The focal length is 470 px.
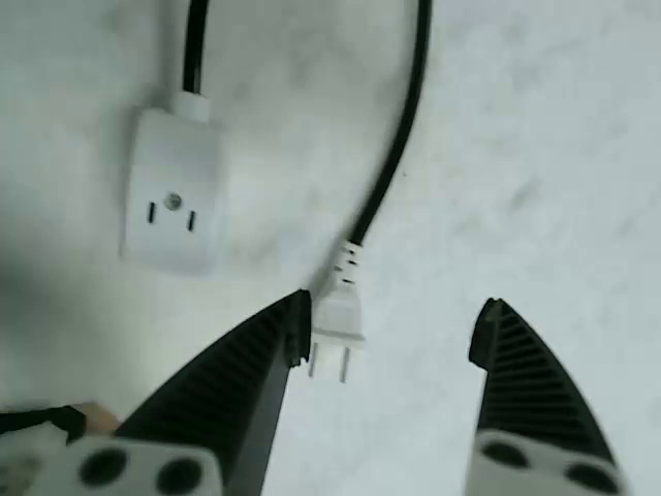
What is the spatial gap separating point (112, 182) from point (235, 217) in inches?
1.72

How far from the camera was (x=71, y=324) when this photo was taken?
0.585 feet

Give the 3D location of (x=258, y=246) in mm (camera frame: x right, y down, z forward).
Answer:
(-25, 2, 178)

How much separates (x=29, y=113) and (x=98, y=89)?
2.4cm

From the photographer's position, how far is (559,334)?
0.202m

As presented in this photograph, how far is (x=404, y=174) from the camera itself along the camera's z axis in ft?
0.561

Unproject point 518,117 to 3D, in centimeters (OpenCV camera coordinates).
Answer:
(6.9, -4.5, 16.8)

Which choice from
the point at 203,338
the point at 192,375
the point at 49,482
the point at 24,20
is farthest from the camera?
the point at 203,338

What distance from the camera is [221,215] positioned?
0.172m

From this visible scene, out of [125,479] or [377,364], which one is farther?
[377,364]

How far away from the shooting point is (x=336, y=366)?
19.7 cm

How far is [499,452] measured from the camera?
76mm

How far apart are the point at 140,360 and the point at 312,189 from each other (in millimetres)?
96

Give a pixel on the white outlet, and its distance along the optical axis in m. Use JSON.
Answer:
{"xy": [175, 195], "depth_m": 0.168}

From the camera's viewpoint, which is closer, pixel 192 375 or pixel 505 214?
pixel 192 375

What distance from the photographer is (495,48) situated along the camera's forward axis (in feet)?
0.523

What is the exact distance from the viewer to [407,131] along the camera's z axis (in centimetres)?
16.5

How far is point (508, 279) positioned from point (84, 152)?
165mm
